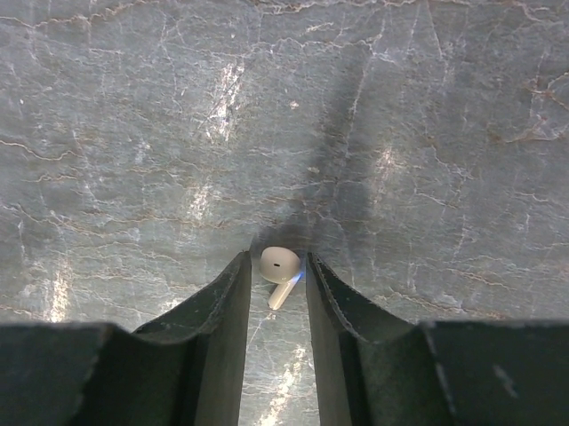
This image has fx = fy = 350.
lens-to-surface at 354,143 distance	135 millimeters
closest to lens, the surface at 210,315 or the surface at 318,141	The surface at 210,315
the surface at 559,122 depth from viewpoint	124 millimeters
